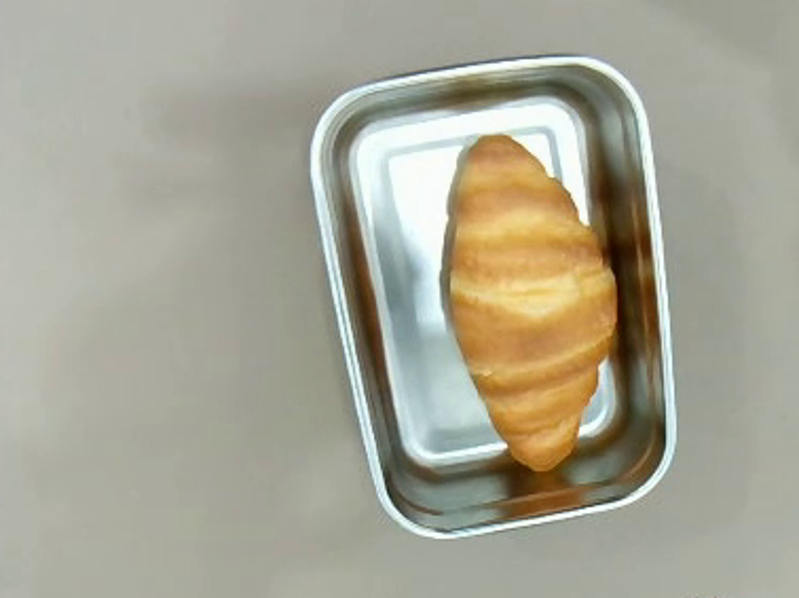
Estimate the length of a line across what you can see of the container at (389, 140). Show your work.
Actual span ≈ 12.8 cm
Opposite edges: (338, 322), (663, 266)
Apparent span = √((663 - 338)² + (322 - 266)²) = 330 px
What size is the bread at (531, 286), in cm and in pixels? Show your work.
Actual span ≈ 14.2 cm
Opposite edges: (515, 141), (551, 467)
Apparent span = √((551 - 515)² + (467 - 141)²) = 328 px
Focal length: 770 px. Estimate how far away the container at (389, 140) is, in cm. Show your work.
Depth = focal length × actual span / apparent span = 770 × 12.8 / 330 = 29.9 cm
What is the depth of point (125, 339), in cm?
33.5
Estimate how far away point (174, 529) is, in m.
0.369
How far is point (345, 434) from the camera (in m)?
0.358
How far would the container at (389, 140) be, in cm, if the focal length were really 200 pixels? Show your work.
Depth = focal length × actual span / apparent span = 200 × 12.8 / 330 = 7.8 cm
